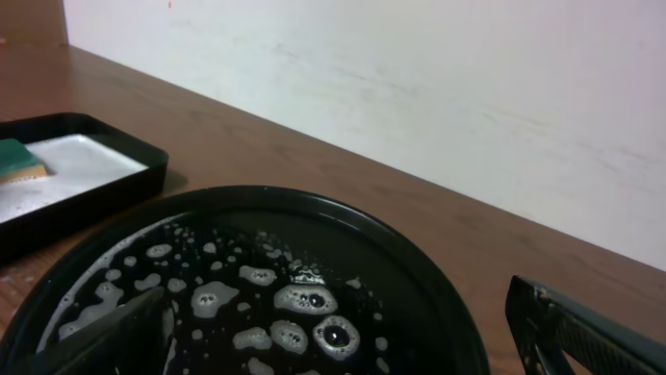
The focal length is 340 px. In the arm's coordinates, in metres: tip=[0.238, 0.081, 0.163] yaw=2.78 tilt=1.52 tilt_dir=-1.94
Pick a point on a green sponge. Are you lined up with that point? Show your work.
Green sponge: pixel (22, 167)
Where the gripper would land if lowered vertically: below the picture
Offset right in the picture ~ -0.306 m
Offset up in the picture ~ 0.255 m
Picture right, in the arm's axes = (cos(yaw), sin(yaw)) = (cos(2.78), sin(2.78)) = (-0.935, 0.354)
Picture up, in the arm's axes = (-sin(yaw), cos(yaw)) = (-0.354, -0.935)
Move = offset right * picture right + offset up * picture up = -0.306 * (-0.935, 0.354) + 0.255 * (-0.354, -0.935) = (0.196, -0.347) m
Target = tip + move = (0.238, 0.081) + (0.196, -0.347) = (0.434, -0.266) m
Length of the move = sqrt(0.196**2 + (-0.347)**2) = 0.399 m
Lined up (within 0.02 m)? 0.399 >= 0.02, so no
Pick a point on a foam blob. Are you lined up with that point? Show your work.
Foam blob: pixel (336, 334)
Where the gripper would land if lowered vertically: below the picture
Offset right in the picture ~ 0.042 m
Offset up in the picture ~ 0.131 m
Picture right, in the arm's axes = (cos(yaw), sin(yaw)) = (cos(2.78), sin(2.78)) = (-0.935, 0.354)
Picture up, in the arm's axes = (-sin(yaw), cos(yaw)) = (-0.354, -0.935)
Move = offset right * picture right + offset up * picture up = 0.042 * (-0.935, 0.354) + 0.131 * (-0.354, -0.935) = (-0.086, -0.108) m
Target = tip + move = (0.238, 0.081) + (-0.086, -0.108) = (0.152, -0.027) m
Length of the move = sqrt((-0.086)**2 + (-0.108)**2) = 0.138 m
Lined up (within 0.02 m)? 0.138 >= 0.02, so no
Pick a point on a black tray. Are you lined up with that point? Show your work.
Black tray: pixel (33, 229)
Where the gripper would land if lowered vertically: below the picture
Offset right in the picture ~ -0.233 m
Offset up in the picture ~ 0.173 m
Picture right, in the arm's axes = (cos(yaw), sin(yaw)) = (cos(2.78), sin(2.78)) = (-0.935, 0.354)
Picture up, in the arm's axes = (-sin(yaw), cos(yaw)) = (-0.354, -0.935)
Move = offset right * picture right + offset up * picture up = -0.233 * (-0.935, 0.354) + 0.173 * (-0.354, -0.935) = (0.157, -0.244) m
Target = tip + move = (0.238, 0.081) + (0.157, -0.244) = (0.395, -0.163) m
Length of the move = sqrt(0.157**2 + (-0.244)**2) = 0.290 m
Lined up (within 0.02 m)? 0.290 >= 0.02, so no
